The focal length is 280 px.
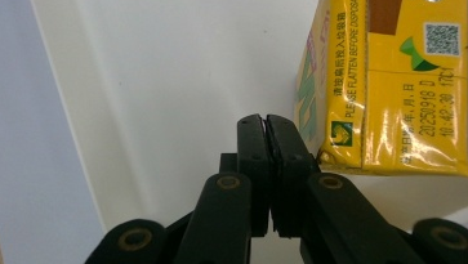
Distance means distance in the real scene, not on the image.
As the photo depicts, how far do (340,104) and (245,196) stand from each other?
0.037m

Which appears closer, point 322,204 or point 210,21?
point 322,204

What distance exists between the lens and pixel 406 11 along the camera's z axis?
76mm

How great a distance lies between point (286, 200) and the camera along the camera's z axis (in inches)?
2.97

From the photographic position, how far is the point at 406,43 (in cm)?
7.5

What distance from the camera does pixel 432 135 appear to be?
0.235ft

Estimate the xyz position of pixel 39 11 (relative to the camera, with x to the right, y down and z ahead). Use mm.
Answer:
(-132, -83, 195)

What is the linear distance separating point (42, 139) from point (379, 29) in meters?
0.234

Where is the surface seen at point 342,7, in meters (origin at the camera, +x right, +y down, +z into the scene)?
(0.031, -0.036, 0.079)

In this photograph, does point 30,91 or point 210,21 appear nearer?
point 210,21

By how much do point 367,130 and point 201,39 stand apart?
15.5cm

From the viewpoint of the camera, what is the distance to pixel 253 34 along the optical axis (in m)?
0.195

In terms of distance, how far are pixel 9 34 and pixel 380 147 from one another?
28.3 cm

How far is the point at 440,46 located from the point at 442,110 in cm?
1.8

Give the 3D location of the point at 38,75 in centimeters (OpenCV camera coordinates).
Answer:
(-15.1, -4.4, 22.2)

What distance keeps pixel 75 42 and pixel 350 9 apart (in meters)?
0.197

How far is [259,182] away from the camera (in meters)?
0.078

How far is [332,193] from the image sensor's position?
2.61 inches

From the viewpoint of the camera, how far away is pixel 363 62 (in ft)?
0.250

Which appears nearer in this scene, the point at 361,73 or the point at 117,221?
the point at 361,73

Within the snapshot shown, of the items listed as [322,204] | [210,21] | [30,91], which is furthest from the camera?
[30,91]

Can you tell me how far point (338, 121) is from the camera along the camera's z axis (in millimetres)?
76

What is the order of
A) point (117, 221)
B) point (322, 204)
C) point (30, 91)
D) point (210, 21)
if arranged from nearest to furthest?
point (322, 204) < point (117, 221) < point (210, 21) < point (30, 91)
